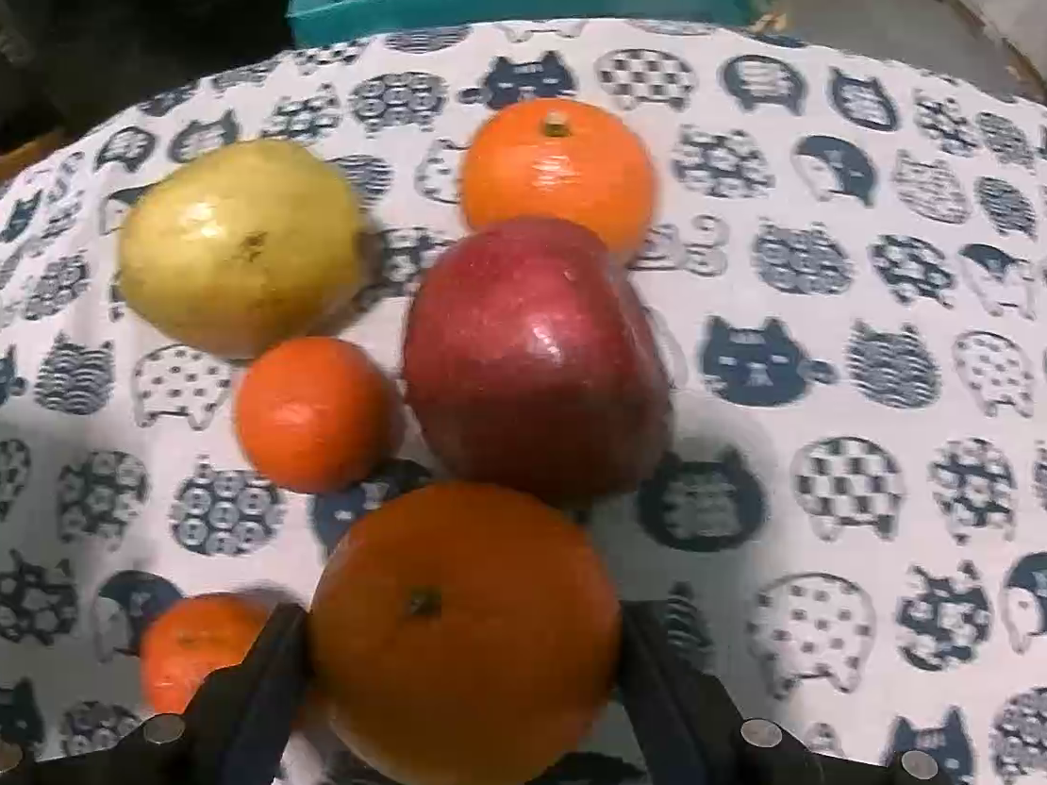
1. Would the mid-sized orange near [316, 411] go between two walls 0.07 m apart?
yes
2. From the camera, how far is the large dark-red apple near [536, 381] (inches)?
About 4.5 in from the camera.
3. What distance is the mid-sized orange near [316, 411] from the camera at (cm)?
It's 14.4 cm away.
